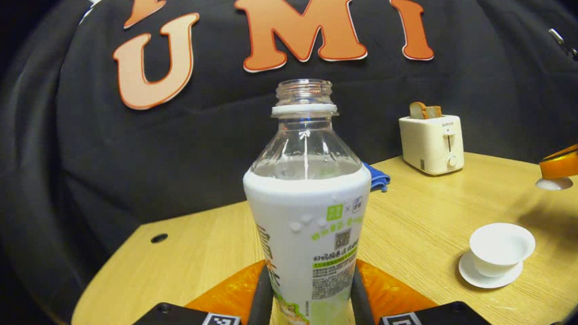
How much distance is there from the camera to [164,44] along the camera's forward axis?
17.99 inches

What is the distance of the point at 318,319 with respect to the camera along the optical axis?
0.330 feet

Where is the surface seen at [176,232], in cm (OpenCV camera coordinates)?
(-32.6, 22.0, 53.2)

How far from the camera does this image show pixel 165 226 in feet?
1.891

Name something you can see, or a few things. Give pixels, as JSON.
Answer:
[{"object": "open white teacup", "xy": [501, 247]}, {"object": "capless water bottle", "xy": [308, 218]}]

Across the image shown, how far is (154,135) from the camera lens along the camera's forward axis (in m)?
0.520

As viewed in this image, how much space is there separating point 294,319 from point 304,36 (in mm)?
661

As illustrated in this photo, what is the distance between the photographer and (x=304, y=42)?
0.521 m

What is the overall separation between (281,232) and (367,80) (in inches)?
25.15

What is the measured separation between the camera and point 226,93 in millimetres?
531

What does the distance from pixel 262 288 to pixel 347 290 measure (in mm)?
50

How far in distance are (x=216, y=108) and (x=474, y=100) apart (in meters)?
0.918

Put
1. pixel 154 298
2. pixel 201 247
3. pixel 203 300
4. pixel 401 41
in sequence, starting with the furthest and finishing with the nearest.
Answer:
pixel 401 41
pixel 201 247
pixel 154 298
pixel 203 300

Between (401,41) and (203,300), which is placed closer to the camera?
(203,300)

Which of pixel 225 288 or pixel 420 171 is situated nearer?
pixel 225 288

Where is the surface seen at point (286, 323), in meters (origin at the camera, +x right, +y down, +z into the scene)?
(-0.005, 0.128, 0.112)

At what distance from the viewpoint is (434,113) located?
0.508m

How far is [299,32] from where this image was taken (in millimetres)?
510
